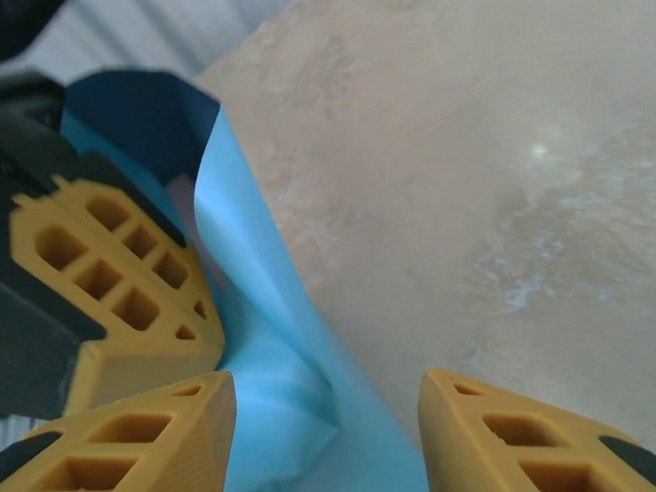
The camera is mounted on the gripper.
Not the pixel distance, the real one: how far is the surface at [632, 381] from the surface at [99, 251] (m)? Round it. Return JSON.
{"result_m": 0.24}
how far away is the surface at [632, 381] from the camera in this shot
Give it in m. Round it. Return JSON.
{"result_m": 0.20}
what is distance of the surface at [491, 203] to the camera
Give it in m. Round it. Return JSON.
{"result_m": 0.28}
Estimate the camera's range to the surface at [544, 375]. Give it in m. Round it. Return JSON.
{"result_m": 0.21}
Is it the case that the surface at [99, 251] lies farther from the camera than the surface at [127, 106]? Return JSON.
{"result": false}
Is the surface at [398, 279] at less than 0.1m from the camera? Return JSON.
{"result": false}
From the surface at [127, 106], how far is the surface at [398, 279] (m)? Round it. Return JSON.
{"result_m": 0.19}
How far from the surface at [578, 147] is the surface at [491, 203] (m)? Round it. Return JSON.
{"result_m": 0.07}
